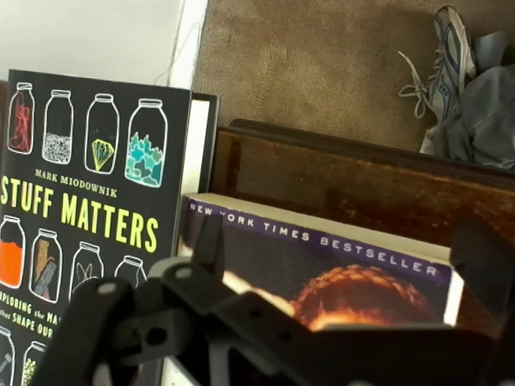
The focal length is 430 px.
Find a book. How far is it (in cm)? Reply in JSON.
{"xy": [343, 274], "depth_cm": 18.5}
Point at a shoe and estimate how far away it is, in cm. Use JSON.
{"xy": [438, 92], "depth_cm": 86.8}
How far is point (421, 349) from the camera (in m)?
0.089
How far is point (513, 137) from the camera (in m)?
0.713
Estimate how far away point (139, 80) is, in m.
1.078
